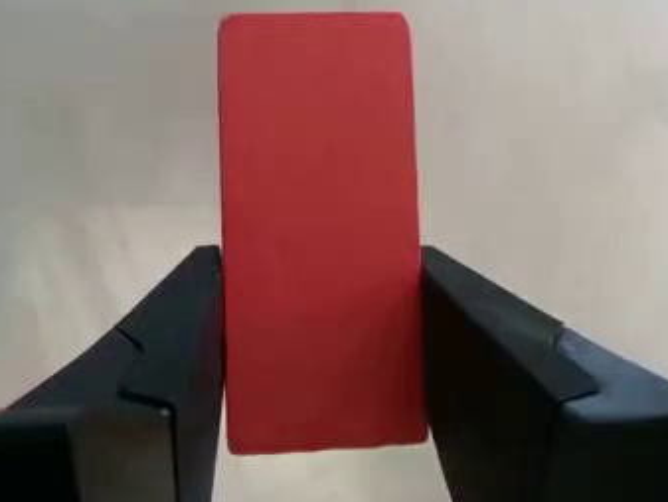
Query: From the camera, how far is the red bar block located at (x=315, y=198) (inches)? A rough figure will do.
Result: About 4 inches.
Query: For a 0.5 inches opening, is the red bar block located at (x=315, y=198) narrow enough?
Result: No.
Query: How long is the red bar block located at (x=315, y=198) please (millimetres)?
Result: I'd say 62 millimetres.
